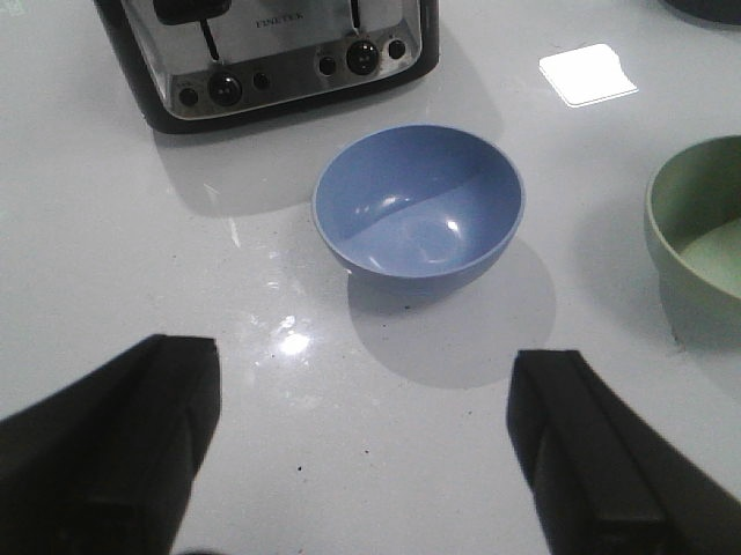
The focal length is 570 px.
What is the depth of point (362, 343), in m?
0.36
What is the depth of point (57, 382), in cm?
36.7
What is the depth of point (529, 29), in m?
0.56
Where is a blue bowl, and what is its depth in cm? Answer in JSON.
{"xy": [417, 208], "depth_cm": 42.1}
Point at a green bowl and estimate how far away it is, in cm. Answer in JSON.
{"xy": [699, 224], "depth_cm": 37.8}
